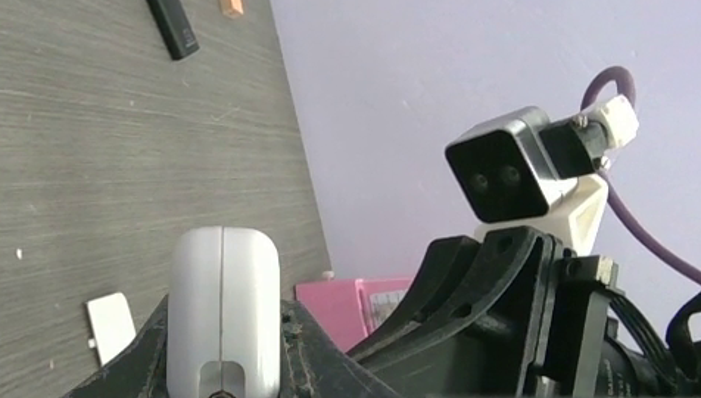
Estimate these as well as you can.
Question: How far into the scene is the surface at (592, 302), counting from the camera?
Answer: about 23.4 cm

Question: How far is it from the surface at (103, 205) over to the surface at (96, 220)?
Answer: about 1.4 cm

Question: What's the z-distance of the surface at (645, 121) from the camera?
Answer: about 75.5 cm

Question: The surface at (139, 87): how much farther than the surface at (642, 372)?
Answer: about 20.9 cm

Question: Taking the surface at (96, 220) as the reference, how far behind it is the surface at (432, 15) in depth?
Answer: about 42.6 cm

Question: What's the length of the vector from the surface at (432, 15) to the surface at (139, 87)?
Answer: about 44.5 cm

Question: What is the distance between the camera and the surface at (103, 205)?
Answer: about 39.3 cm

